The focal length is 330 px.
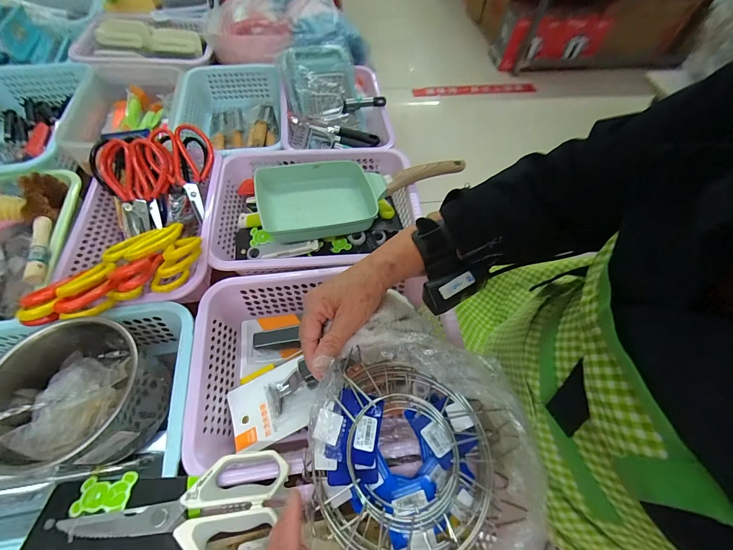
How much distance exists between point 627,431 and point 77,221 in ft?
2.552

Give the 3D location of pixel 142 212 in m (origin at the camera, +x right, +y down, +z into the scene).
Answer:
(-0.388, -0.109, 0.564)

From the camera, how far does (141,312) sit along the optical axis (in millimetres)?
435

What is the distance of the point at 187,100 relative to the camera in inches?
29.63

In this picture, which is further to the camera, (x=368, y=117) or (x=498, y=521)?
(x=368, y=117)

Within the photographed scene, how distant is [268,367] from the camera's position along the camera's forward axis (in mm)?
448

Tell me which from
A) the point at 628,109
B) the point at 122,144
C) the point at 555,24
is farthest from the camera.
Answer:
the point at 628,109

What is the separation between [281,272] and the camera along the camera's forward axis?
47.2cm

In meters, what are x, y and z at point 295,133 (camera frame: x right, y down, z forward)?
(-0.144, -0.286, 0.661)

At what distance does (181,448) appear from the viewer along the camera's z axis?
35.7cm

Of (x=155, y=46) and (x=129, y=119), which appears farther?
(x=155, y=46)

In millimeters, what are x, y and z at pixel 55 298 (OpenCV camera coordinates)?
(-376, 29, 394)

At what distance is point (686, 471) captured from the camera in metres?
0.170

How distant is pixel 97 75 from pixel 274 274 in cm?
71.5

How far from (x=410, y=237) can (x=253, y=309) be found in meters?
0.288

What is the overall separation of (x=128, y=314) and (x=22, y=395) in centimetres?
13.6

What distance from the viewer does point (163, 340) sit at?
1.572ft

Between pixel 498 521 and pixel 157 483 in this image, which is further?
pixel 157 483

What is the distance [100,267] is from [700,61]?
166.8 cm

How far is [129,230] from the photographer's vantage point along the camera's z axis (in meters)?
0.571

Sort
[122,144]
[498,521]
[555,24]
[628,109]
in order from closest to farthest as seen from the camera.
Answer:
[498,521] < [122,144] < [555,24] < [628,109]

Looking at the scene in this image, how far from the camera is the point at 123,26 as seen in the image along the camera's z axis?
79.1 centimetres

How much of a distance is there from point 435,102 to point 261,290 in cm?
163.9
